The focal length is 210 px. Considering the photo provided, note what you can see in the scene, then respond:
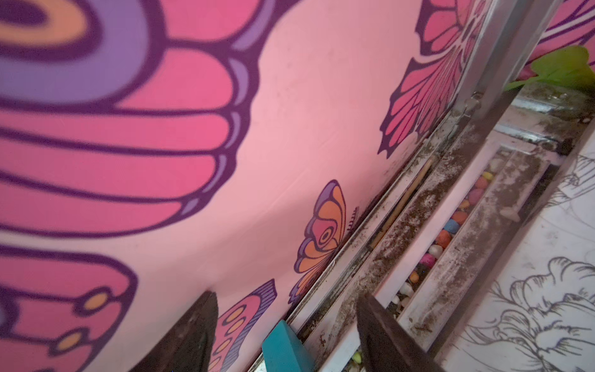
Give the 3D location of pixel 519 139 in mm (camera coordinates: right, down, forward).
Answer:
(174, -34, 175)

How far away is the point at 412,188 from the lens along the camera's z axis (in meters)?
0.200

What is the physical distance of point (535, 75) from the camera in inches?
7.30

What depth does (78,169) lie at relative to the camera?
3.9cm

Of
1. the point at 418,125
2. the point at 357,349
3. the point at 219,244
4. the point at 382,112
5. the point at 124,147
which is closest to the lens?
the point at 124,147

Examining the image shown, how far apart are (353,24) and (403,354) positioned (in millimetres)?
97

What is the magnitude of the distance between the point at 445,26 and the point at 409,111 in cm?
4.5

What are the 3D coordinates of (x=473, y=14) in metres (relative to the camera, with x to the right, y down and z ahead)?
(0.111, -0.102, 0.139)

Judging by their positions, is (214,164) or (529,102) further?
(529,102)

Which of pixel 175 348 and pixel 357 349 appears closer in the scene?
pixel 175 348

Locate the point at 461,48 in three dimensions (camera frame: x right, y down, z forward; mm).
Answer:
(117, -93, 158)

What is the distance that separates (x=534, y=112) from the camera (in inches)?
7.11

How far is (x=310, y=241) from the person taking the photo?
0.461 feet

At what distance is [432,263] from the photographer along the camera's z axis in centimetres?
15.5

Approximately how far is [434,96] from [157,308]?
0.211 m

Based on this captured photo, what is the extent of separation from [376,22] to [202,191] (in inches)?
3.24

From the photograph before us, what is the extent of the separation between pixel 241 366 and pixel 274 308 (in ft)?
0.199

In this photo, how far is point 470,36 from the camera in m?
0.159

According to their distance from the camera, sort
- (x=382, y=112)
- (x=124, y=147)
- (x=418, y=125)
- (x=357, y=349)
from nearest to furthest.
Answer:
1. (x=124, y=147)
2. (x=382, y=112)
3. (x=357, y=349)
4. (x=418, y=125)

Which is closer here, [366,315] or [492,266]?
[366,315]

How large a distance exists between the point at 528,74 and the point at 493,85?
0.073 feet

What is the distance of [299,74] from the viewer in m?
0.065

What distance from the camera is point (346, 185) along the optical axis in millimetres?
136
